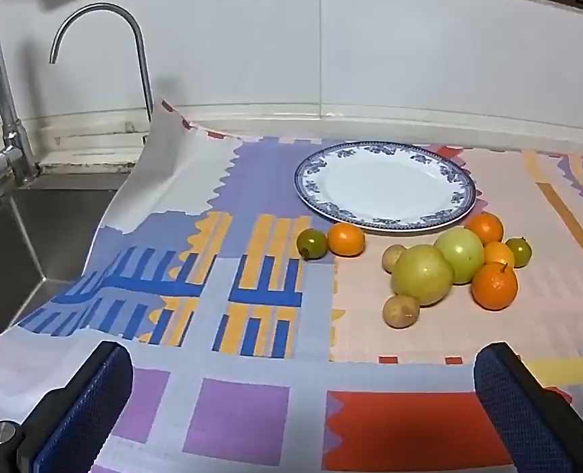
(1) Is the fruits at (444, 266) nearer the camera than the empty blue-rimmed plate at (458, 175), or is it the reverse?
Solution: the fruits
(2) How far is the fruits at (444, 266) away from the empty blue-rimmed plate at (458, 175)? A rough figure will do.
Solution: about 229 mm
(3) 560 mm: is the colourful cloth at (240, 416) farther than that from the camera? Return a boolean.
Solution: false
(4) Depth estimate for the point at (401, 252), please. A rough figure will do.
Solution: about 357 mm
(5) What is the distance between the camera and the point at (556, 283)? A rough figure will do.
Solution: about 343 mm
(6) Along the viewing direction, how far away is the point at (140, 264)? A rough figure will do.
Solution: about 388 mm
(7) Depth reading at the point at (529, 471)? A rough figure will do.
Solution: about 70 mm
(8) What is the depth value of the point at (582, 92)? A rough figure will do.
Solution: about 496 mm
